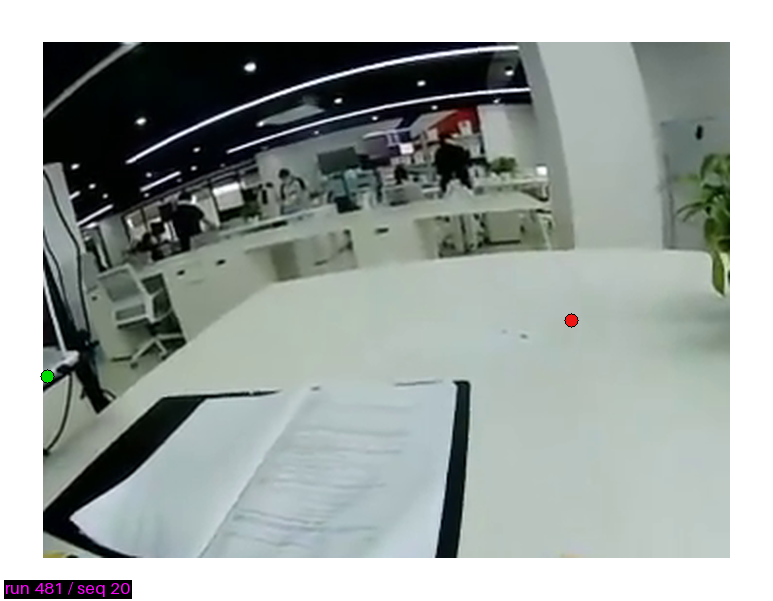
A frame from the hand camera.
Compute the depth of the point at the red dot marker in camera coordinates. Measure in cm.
It's roughly 62.0 centimetres from the lens.
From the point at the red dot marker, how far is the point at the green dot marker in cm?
It's about 81.9 centimetres.
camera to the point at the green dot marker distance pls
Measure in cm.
Maybe 44.6 centimetres.
